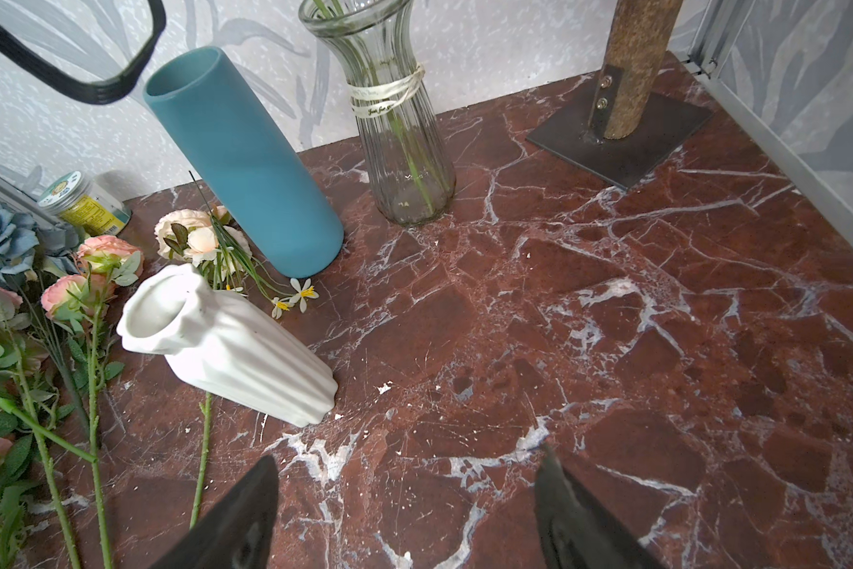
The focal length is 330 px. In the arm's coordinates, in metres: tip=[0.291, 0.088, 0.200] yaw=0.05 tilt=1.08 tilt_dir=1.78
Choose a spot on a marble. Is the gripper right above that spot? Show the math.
Marble: at (603, 319)
Where the gripper would land: (476, 502)
Error right in the picture ~ 0.129 m
Error up in the picture ~ 0.131 m
Picture right, in the arm's axes = (cos(yaw), sin(yaw)) = (cos(0.05), sin(0.05)) = (0.999, 0.050)
Picture up, in the arm's axes = (-sin(yaw), cos(yaw)) = (-0.050, 0.999)
Move = error right * picture right + error up * picture up = 0.129 * (0.999, 0.050) + 0.131 * (-0.050, 0.999) = (0.122, 0.137) m
Goal = tip + move = (0.291, 0.088) + (0.122, 0.137) = (0.413, 0.225) m
Length of the move = sqrt(0.122**2 + 0.137**2) = 0.183 m
Lined up (within 0.02 m)? 0.183 >= 0.02, so no
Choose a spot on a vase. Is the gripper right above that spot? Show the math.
Vase: at (406, 157)
Where the gripper would land: (476, 502)
Error right in the picture ~ -0.029 m
Error up in the picture ~ 0.278 m
Picture right, in the arm's axes = (cos(yaw), sin(yaw)) = (cos(0.05), sin(0.05)) = (0.999, 0.050)
Picture up, in the arm's axes = (-sin(yaw), cos(yaw)) = (-0.050, 0.999)
Move = error right * picture right + error up * picture up = -0.029 * (0.999, 0.050) + 0.278 * (-0.050, 0.999) = (-0.043, 0.276) m
Goal = tip + move = (0.291, 0.088) + (-0.043, 0.276) = (0.248, 0.364) m
Length of the move = sqrt((-0.043)**2 + 0.276**2) = 0.279 m
Lined up (within 0.02 m)? 0.279 >= 0.02, so no
